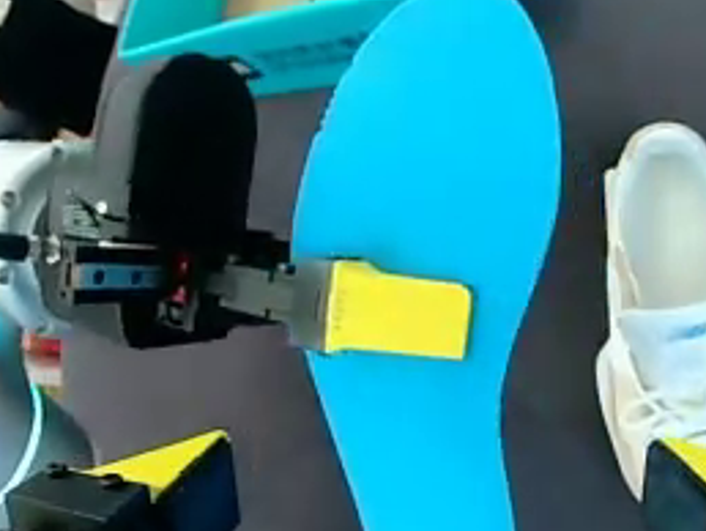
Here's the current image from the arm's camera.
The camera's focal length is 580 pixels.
How distant is the surface at (184, 433) from the surface at (294, 513)? -> approx 163 mm
The surface at (294, 368) is how far from the camera? -> 557 mm.
Does the surface at (294, 513) appear deeper in the image than the surface at (674, 201)? -> Yes.
How far into the scene is the surface at (417, 34), counting from the camera? -> Around 188 mm.
Distance of the surface at (327, 307) from the lens? -> The surface at (327, 307) sits about 160 mm away.
